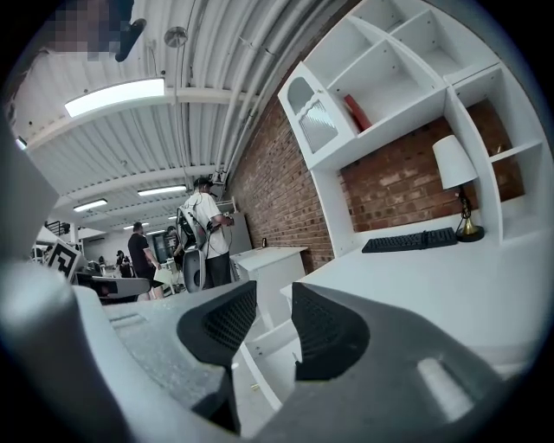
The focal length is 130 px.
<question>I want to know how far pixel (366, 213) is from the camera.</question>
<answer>approximately 73.5 centimeters</answer>
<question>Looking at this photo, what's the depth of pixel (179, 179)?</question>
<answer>approximately 299.3 centimeters</answer>
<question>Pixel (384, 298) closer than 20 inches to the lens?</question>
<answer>yes</answer>
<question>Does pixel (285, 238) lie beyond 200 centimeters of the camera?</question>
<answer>no</answer>
